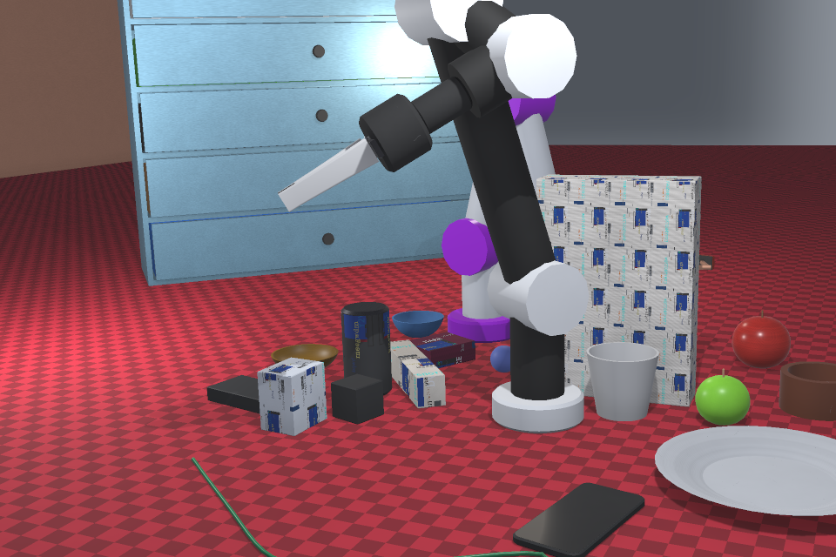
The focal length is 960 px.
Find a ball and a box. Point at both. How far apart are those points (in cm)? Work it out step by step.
Ball: pixel (501, 359), depth ~ 139.1 cm
Box: pixel (292, 396), depth ~ 117.3 cm
Offset in the image plane ~ 27.5 cm
Depth offset = 139.1 - 117.3 = 21.8 cm
Total distance = sqrt(offset in the image plane**2 + depth offset**2) = sqrt(27.5**2 + 21.8**2) = 35.1 cm
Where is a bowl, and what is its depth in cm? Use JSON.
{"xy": [418, 323], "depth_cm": 158.4}
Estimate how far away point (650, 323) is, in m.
1.24
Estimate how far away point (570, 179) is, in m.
1.25
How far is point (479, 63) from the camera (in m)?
1.02
